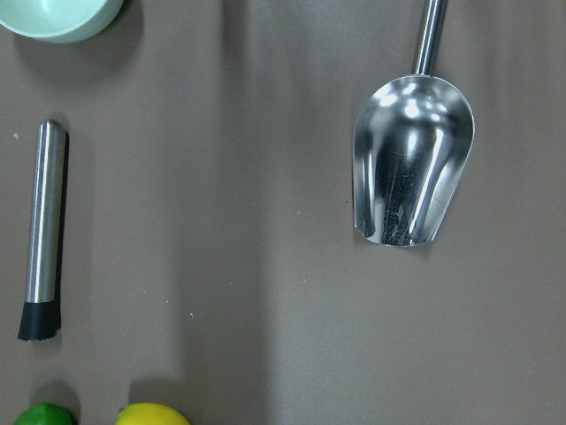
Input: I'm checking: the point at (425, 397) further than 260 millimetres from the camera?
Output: yes
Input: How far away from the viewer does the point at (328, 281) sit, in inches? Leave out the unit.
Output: 15.0
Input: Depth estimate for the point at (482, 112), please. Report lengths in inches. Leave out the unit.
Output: 14.5
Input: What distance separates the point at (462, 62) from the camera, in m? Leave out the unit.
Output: 0.371
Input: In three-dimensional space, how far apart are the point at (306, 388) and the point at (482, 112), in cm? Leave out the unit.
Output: 30.0
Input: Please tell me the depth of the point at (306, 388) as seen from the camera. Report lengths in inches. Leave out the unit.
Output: 15.0
